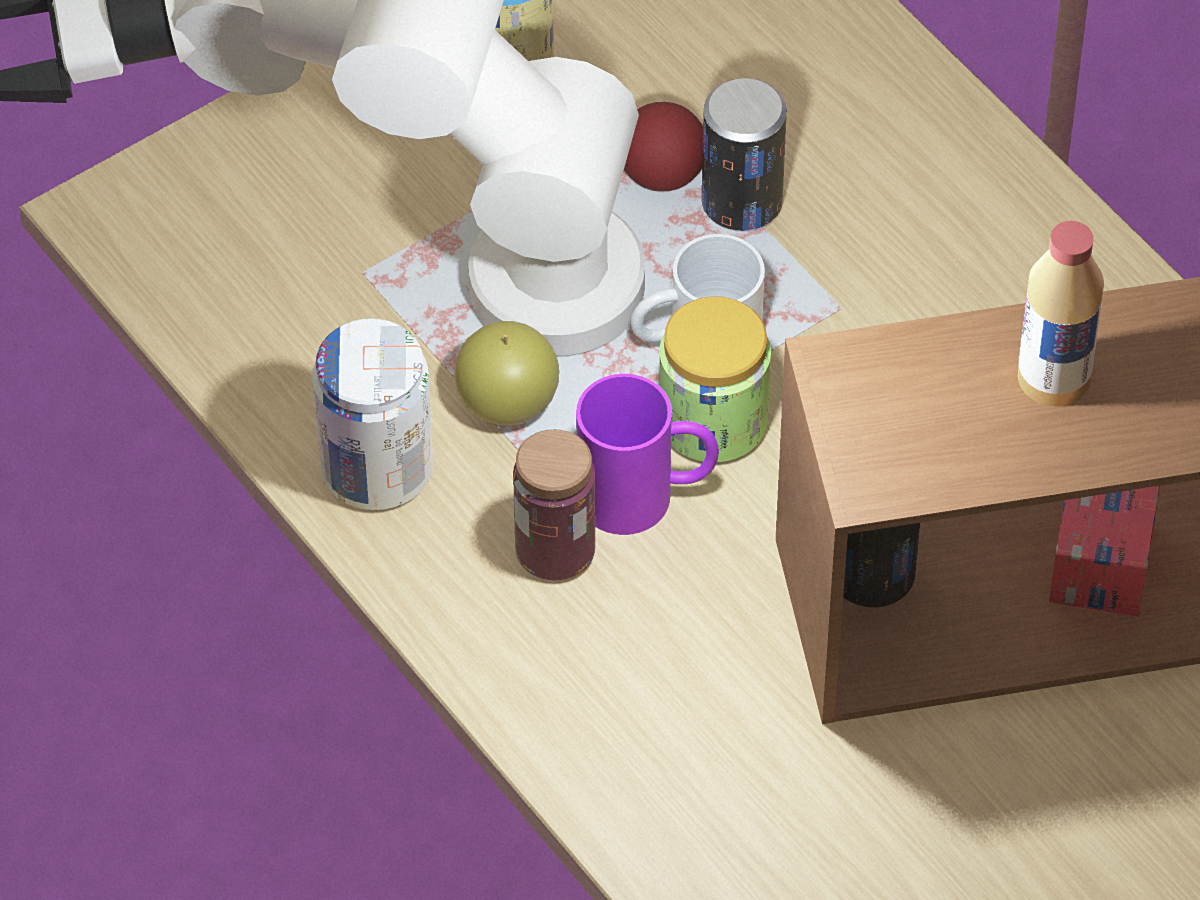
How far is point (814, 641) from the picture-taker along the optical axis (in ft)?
11.433

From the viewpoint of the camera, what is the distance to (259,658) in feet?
14.789

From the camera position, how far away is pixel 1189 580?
11.731 feet

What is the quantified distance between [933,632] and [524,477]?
0.336 m

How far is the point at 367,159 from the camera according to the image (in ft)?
12.577

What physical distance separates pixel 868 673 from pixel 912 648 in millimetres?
41

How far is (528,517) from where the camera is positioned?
11.565 ft

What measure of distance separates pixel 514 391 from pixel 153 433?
1.114 meters

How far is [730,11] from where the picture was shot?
12.883 feet

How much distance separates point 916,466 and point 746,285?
41.7 centimetres

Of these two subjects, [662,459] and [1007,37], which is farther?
[1007,37]

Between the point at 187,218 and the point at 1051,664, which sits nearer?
the point at 1051,664

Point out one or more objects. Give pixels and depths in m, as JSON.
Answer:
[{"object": "can", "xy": [743, 154], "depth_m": 3.702}]

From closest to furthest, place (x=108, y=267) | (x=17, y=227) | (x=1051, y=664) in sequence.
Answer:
(x=1051, y=664)
(x=108, y=267)
(x=17, y=227)

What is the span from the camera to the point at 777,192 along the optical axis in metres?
3.765

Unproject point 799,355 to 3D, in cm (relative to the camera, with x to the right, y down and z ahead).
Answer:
(14.5, -6.9, 339.2)

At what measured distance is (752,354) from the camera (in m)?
3.572

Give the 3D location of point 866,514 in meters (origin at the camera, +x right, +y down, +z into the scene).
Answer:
(0.189, 0.046, 3.310)
